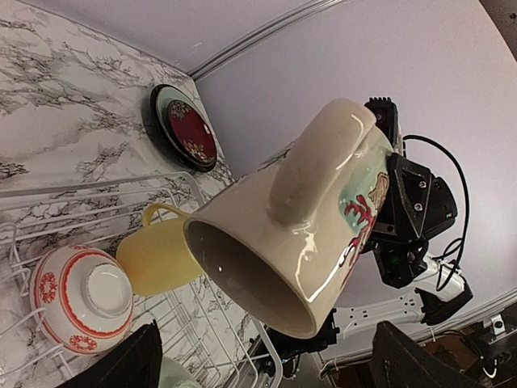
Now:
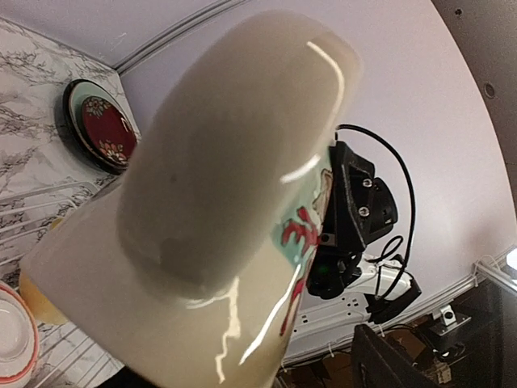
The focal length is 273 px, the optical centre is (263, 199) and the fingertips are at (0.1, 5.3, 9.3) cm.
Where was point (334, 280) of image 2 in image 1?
[404, 269]
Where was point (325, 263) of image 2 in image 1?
[396, 255]
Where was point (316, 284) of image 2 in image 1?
[388, 272]
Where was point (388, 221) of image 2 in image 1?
[449, 215]
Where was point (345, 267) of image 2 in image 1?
[414, 258]
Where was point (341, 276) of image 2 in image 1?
[410, 265]
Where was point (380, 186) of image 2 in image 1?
[441, 184]
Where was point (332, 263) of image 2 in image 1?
[402, 253]
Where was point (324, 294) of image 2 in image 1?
[395, 282]
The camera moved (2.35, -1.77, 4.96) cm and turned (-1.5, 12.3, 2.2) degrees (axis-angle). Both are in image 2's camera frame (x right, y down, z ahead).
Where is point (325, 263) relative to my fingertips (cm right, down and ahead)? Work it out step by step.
Match in image 1: (396, 255)
Lens distortion: significant, but it mostly cancels in the depth
Without the rotation = (396, 255) rotated by (1.5, -12.3, -2.2) degrees = (331, 240)
Disparity in y = 240 - 263 = -23 px
Pixels from centre = 240 - 199 = 41 px
Depth = (focal length × move down - pixels from centre × move ahead) / disparity = (273 × (-1.77) - 41 × 4.96) / (-23) = (-483.21 - 203.36) / (-23) = -686.57 / (-23) = 29.9 cm
Right of the camera ≈ 6.9 cm
Down from the camera ≈ 7.3 cm
From the fingertips = (right, down, depth) - fingertips = (6.9, 7.3, 29.9) - (0.1, 5.3, 9.3) = (6.8, 2.0, 20.6) cm
Between the fingers? no
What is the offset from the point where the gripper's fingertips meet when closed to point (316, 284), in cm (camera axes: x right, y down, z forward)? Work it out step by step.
Match in image 1: (388, 272)
Lens distortion: too large to triangulate
Depth ≈ 30.2 cm
Right of the camera ≈ 6.1 cm
Down from the camera ≈ 9.8 cm
From the fingertips = (right, down, depth) - fingertips = (6.1, 9.8, 30.2) - (0.1, 5.3, 9.3) = (6.0, 4.5, 20.9) cm
Between the fingers? no
